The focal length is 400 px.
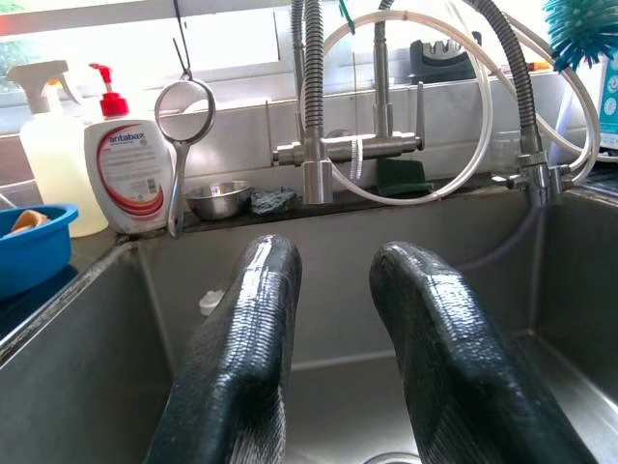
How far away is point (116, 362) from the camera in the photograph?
14.72 inches

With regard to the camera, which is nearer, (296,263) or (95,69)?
(296,263)

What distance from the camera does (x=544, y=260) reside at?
50.1 centimetres

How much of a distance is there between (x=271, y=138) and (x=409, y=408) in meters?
0.44

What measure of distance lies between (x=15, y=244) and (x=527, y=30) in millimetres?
482

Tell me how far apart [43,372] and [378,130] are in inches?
15.74

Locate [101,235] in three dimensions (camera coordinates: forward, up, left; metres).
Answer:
(0.466, -0.007, 0.257)

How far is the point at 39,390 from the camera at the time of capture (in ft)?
0.87

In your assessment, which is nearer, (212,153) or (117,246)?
(117,246)

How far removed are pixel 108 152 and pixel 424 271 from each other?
0.44 meters

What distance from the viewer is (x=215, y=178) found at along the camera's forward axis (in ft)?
1.65

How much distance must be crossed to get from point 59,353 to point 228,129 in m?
0.31

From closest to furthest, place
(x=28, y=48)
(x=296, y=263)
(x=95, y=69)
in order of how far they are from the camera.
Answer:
(x=296, y=263)
(x=95, y=69)
(x=28, y=48)

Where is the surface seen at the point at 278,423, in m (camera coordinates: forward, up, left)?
(0.064, -0.033, 0.006)

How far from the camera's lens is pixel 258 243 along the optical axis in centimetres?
9.2

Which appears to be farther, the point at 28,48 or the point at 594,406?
the point at 28,48

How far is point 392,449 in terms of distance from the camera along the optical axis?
412 millimetres

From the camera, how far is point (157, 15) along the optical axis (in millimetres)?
464

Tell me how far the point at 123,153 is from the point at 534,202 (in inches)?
16.99

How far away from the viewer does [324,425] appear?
0.45m

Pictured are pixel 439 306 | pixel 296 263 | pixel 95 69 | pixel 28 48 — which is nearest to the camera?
pixel 439 306

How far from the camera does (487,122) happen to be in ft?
1.63

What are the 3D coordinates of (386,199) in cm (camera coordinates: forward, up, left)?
(45.5, 3.5, -8.7)
